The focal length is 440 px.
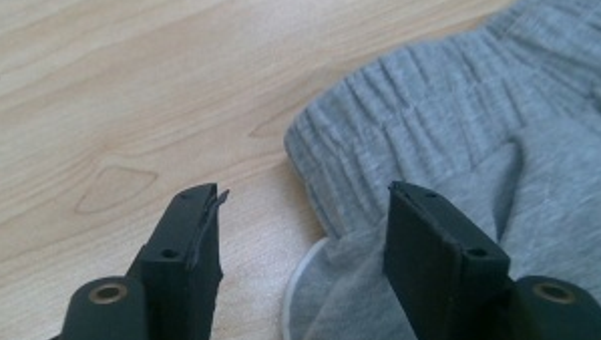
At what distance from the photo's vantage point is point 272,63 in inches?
7.13

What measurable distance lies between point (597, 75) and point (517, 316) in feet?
0.481

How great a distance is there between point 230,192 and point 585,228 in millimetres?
107

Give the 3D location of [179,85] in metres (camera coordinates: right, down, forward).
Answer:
(-0.048, -0.034, 0.172)

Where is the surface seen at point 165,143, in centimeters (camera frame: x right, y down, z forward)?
(-5.1, -1.0, 16.1)

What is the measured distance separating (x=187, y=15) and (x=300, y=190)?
9.3cm

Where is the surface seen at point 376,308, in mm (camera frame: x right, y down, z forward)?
(17, 31, 99)

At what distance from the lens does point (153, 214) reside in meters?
0.149

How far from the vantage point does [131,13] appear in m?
0.185

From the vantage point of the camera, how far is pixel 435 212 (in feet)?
0.272

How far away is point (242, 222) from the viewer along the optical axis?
0.151 meters

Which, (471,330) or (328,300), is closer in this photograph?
(471,330)

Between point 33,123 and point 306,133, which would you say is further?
point 33,123

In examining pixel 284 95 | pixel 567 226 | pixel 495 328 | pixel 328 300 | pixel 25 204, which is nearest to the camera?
pixel 495 328

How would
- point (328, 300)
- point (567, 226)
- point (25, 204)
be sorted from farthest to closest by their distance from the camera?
point (25, 204)
point (567, 226)
point (328, 300)

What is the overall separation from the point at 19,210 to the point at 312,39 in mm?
132

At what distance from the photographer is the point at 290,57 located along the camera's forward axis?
18.3 centimetres

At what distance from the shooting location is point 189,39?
0.182 meters

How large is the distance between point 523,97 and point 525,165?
3.6 centimetres

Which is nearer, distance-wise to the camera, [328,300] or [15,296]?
[328,300]

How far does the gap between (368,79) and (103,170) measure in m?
0.098

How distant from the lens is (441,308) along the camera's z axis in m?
0.073

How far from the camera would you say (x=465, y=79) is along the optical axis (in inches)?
6.18
